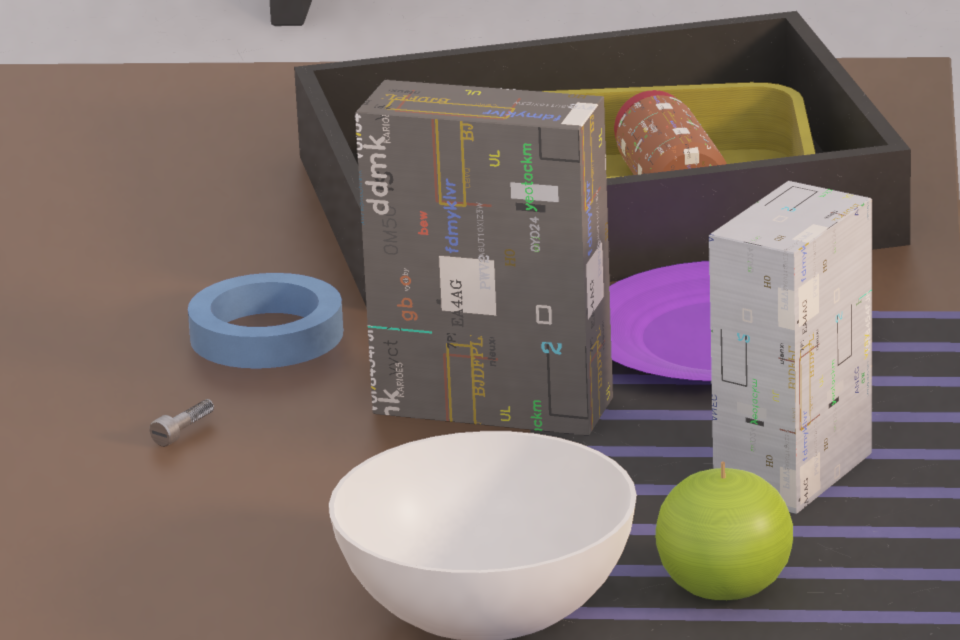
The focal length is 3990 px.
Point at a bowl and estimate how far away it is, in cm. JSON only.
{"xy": [483, 527], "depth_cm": 247.2}
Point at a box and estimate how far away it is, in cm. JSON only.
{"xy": [793, 339], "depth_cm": 246.6}
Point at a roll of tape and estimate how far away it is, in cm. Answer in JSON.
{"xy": [271, 339], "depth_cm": 273.8}
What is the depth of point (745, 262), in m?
2.465
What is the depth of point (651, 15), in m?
5.325
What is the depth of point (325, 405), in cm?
268.9
